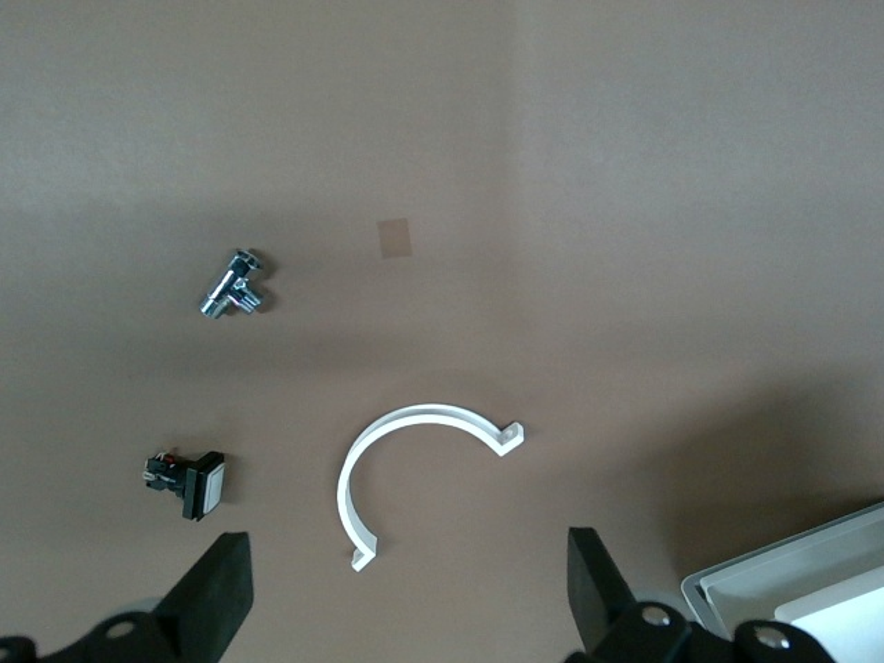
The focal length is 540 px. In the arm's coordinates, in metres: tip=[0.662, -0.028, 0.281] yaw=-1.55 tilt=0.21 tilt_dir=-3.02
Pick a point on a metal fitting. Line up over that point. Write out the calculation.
Metal fitting: at (232, 286)
Going straight down, the gripper lands at: (425, 310)
Error right in the picture ≈ -0.149 m
Error up in the picture ≈ 0.026 m
Picture right, in the arm's axes = (cos(yaw), sin(yaw)) = (cos(-1.55), sin(-1.55)) = (0.021, -1.000)
Picture up, in the arm's axes = (-sin(yaw), cos(yaw)) = (1.000, 0.021)
Move = error right × picture right + error up × picture up = -0.149 × (0.021, -1.000) + 0.026 × (1.000, 0.021) = (0.023, 0.150) m
New position = tip + move = (0.662, -0.028) + (0.023, 0.150) = (0.685, 0.122) m
Distance to move = √(0.023² + 0.150²) = 0.152 m
Lined up already (within 0.02 m)? 0.152 ≥ 0.02, so no
